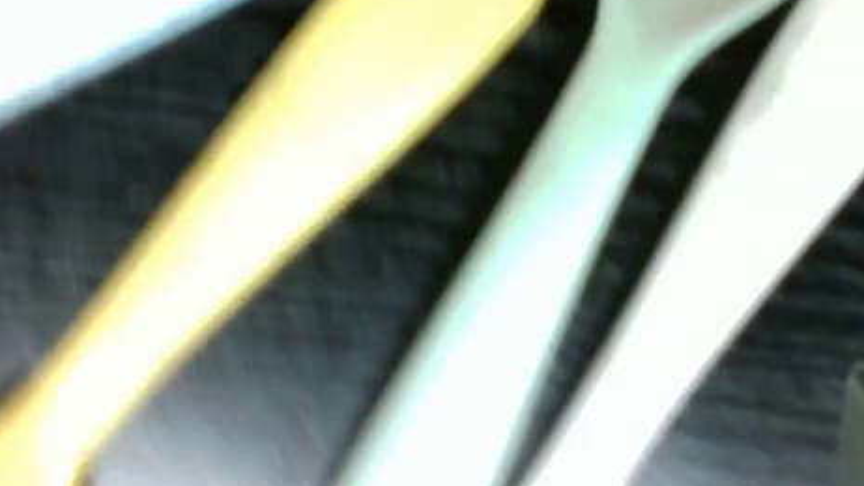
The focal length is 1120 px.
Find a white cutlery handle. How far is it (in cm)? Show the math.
Location: (421, 477)
Opposite edges: (445, 293), (550, 350)
Apparent size = sqrt((550 - 445)^2 + (350 - 293)^2) = 119 px
Physical size ≈ 2.0 cm
Distance = focal length * physical size / apparent size = 1120 * 2.0 / 119 = 18.8 cm
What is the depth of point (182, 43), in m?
0.170
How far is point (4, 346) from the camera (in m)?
0.182
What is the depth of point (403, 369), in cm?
18.3
